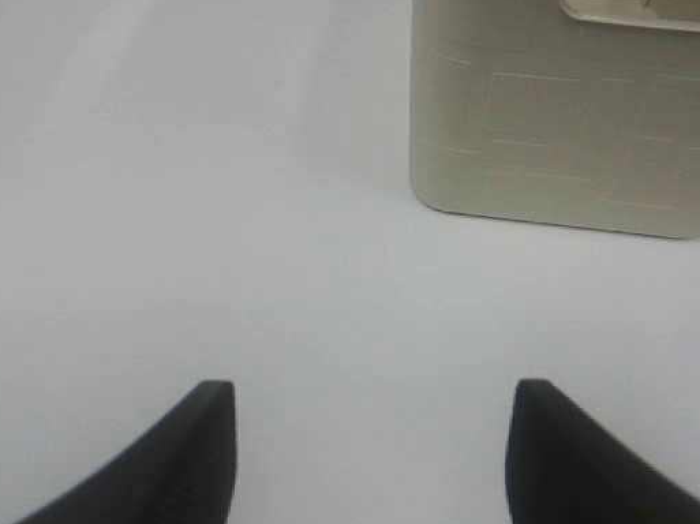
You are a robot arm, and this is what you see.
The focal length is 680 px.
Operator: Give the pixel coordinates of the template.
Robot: not found
